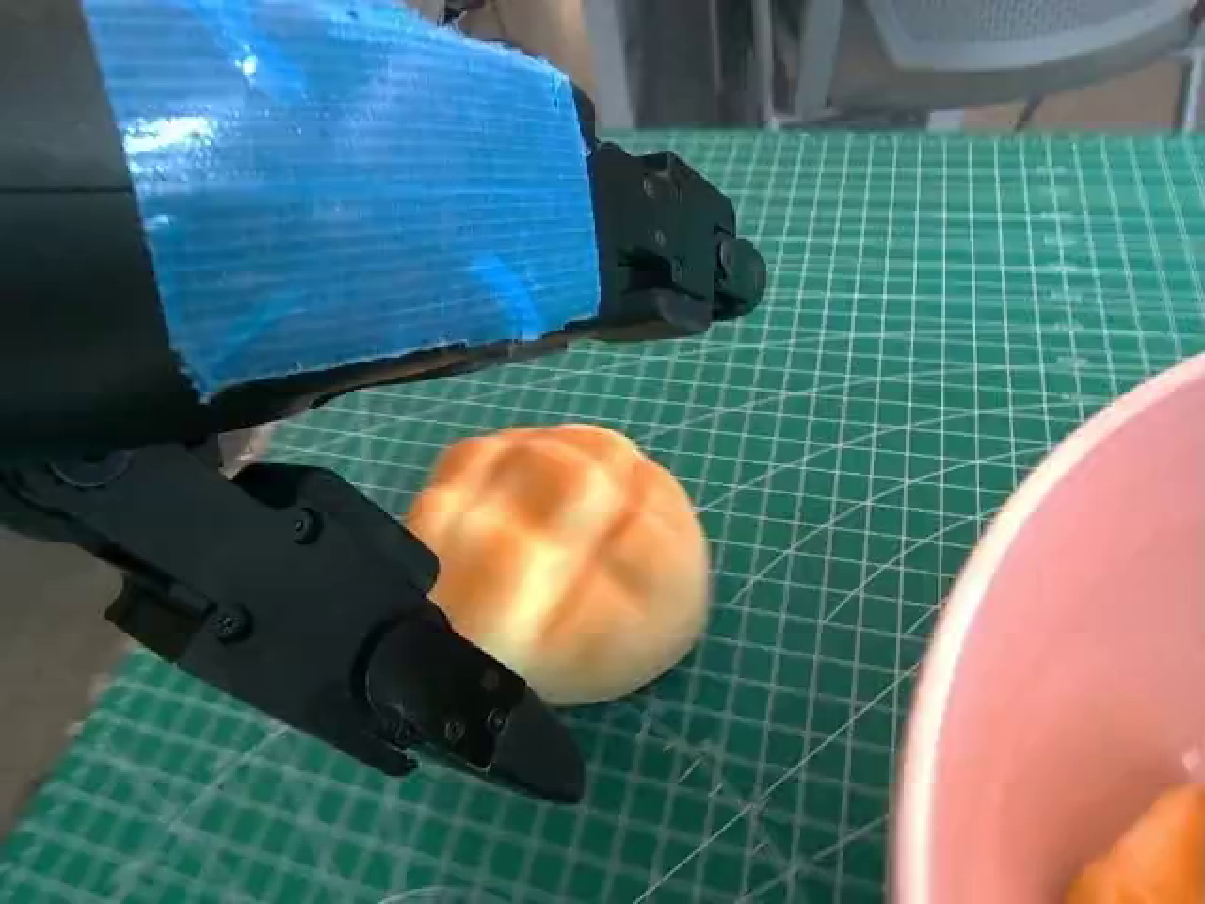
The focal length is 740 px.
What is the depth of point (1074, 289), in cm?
24.3
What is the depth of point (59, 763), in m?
0.20
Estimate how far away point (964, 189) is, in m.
0.28
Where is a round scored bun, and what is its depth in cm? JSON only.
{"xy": [562, 560], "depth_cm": 16.1}
